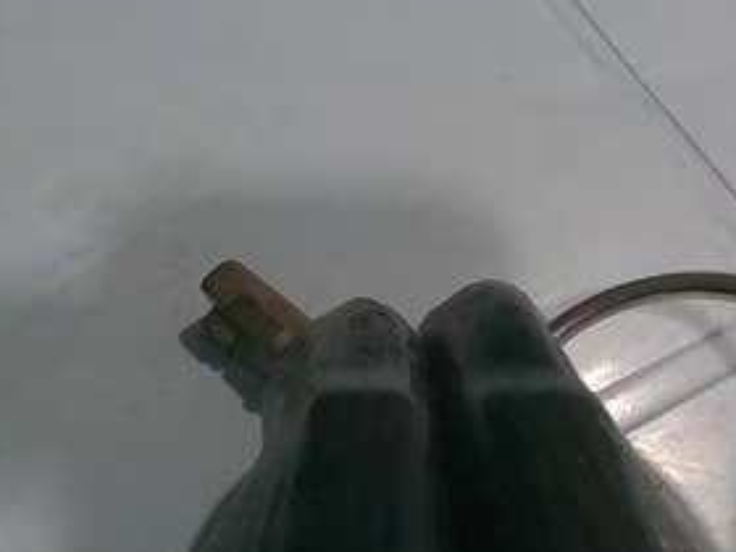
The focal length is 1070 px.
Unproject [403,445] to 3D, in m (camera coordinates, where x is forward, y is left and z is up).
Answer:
(0.072, -0.002, -0.011)

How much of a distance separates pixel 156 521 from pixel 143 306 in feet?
0.10

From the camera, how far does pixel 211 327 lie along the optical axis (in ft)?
0.41

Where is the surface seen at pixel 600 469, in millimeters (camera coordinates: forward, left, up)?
(69, -15, -12)

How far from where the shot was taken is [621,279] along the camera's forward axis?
0.453 ft

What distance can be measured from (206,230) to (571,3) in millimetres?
81

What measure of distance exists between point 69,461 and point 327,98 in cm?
6.9

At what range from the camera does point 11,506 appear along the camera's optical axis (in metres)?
0.11

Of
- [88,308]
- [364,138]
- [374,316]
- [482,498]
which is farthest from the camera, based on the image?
[364,138]

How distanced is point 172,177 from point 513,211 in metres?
0.05

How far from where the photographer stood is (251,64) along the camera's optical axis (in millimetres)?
162

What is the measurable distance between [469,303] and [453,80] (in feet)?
0.24

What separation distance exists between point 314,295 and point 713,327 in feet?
0.16

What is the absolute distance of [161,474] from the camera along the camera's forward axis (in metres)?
0.11

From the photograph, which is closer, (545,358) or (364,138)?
(545,358)

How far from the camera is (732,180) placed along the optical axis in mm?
155

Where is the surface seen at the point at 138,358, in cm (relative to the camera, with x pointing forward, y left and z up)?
(12.3, 2.7, -1.0)

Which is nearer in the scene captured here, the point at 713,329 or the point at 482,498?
the point at 482,498

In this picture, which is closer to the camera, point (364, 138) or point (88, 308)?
point (88, 308)

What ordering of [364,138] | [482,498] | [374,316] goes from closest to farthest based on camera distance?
[482,498] < [374,316] < [364,138]

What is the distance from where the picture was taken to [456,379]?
82 millimetres

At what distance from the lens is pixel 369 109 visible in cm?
15.7

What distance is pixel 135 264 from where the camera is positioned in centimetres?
13.2
